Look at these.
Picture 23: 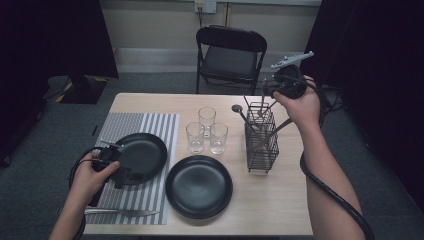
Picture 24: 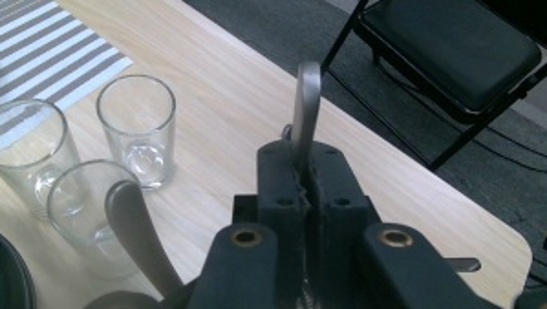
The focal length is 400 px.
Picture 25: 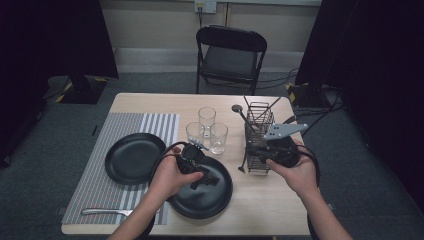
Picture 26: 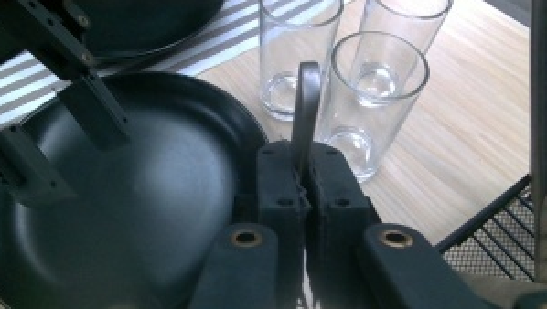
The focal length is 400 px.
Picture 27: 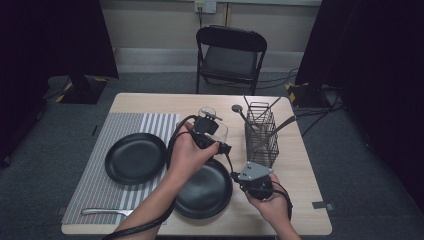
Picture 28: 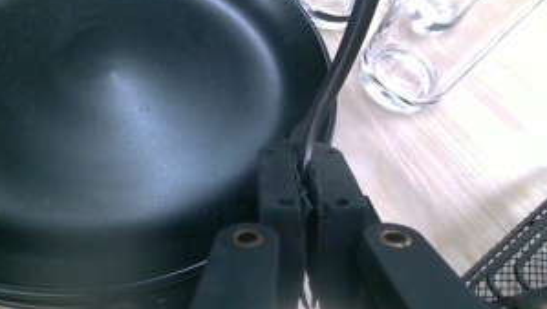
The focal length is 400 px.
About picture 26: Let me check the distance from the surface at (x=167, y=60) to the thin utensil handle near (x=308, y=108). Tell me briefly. That's roughly 341 mm.
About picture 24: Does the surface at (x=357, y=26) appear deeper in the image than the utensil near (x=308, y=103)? Yes.
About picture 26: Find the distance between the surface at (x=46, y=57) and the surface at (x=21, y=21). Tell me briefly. I'd say 21 mm.
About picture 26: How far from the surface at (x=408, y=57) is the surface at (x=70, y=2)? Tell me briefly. I'd say 209 mm.
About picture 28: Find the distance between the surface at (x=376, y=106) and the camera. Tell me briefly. Roughly 248 mm.
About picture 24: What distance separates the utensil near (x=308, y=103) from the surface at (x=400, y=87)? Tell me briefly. ~1531 mm
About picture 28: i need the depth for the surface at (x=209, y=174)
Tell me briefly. 179 mm, roughly.
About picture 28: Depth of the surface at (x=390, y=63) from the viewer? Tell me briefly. It's about 229 mm away.
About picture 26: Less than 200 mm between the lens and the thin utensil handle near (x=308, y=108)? Yes.
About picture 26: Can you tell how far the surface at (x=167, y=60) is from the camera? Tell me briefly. That's 400 mm.
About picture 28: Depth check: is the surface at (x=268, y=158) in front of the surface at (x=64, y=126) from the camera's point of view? Yes.
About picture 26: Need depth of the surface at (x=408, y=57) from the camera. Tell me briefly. 272 mm, roughly.
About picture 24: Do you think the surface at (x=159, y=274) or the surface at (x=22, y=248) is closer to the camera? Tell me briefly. The surface at (x=159, y=274) is nearer.
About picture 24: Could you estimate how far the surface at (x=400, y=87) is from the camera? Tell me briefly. 1525 mm from the camera.
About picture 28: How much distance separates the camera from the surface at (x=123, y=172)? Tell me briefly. About 170 mm.
